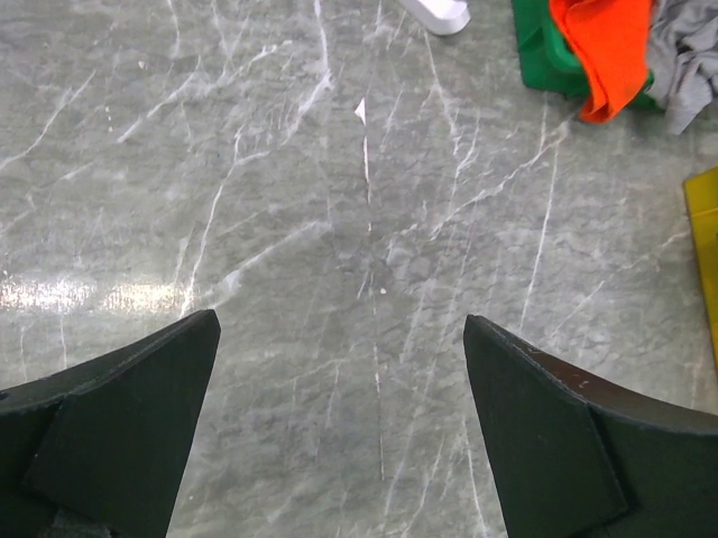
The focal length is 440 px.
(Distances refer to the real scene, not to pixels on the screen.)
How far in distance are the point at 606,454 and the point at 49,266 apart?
333mm

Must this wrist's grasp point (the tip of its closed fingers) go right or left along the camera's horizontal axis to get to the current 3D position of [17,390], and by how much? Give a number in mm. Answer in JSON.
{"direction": "left", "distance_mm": 58}

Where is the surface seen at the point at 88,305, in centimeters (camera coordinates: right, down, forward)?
(-18.2, 2.3, 29.4)

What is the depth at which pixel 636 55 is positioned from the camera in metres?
0.411

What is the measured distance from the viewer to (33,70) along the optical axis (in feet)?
1.010

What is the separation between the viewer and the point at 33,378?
277mm

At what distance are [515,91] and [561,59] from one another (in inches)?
2.39

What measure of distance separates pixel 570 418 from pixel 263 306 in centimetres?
27.8

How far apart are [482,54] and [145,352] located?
0.460 metres

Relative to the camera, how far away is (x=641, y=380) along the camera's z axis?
0.443m

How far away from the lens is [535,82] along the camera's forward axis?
17.66 inches

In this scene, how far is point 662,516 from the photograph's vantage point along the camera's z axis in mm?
57

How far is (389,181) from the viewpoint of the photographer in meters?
0.387

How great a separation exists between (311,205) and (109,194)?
0.483 feet

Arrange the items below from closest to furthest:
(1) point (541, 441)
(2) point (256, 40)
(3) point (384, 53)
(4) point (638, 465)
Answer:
(4) point (638, 465), (1) point (541, 441), (2) point (256, 40), (3) point (384, 53)

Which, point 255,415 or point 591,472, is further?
point 255,415

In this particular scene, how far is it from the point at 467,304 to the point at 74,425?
0.348 metres

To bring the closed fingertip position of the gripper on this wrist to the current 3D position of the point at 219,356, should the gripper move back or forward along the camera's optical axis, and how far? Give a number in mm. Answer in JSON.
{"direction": "forward", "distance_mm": 166}

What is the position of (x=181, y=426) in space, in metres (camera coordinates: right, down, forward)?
(-0.048, 0.042, 0.119)

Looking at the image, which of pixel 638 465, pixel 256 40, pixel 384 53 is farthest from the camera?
pixel 384 53

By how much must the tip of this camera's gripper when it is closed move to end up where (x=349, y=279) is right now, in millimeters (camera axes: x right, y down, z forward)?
(-1, -11, 209)

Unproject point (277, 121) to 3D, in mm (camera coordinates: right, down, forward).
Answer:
(-66, -124, 362)

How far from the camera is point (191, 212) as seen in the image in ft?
1.071

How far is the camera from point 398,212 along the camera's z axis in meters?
0.384

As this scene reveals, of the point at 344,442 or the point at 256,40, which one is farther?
the point at 256,40

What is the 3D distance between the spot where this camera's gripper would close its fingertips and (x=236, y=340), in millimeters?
194
